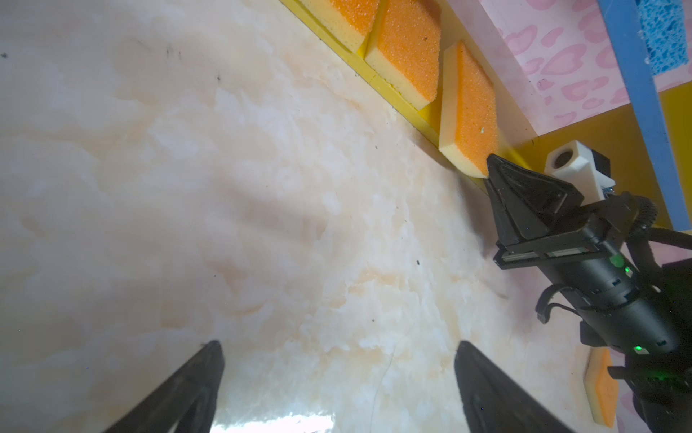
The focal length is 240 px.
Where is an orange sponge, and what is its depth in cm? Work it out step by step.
Pixel: (469, 118)
Edges: (466, 174), (472, 56)
Size in pixels = √((472 − 466)² + (174 − 56)²) = 118 px
Physical size ≈ 12.5 cm
Distance = focal length × physical size ÷ size in pixels = 240 × 12.5 ÷ 118 = 25.4 cm
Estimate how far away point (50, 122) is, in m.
0.097
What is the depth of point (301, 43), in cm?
17.9
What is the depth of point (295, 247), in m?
0.149
